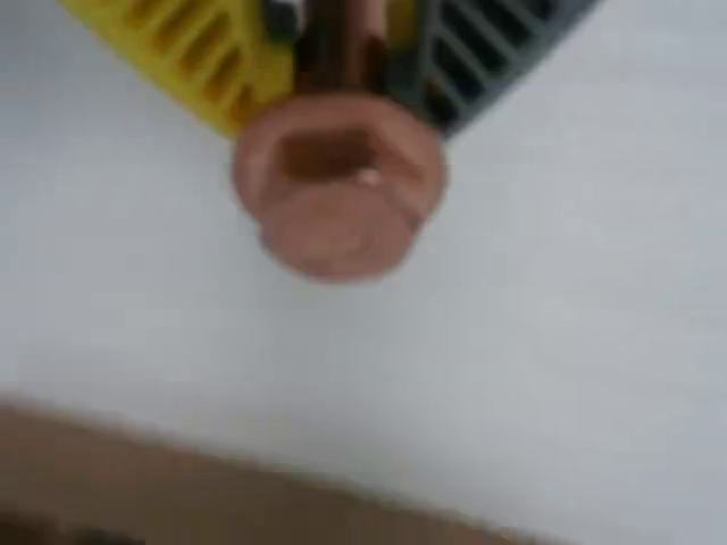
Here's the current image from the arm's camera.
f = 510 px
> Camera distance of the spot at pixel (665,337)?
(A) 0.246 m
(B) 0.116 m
(A)
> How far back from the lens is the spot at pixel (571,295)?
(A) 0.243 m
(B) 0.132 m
(A)
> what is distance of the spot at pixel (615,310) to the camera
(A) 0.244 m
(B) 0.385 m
(A)
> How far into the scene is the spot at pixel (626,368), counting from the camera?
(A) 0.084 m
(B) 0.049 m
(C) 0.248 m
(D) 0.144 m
(C)
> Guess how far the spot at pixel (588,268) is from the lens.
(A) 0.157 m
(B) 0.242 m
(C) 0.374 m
(B)
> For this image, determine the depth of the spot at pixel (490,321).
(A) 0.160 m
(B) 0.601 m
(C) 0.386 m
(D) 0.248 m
(D)
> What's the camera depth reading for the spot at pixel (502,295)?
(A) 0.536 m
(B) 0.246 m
(B)
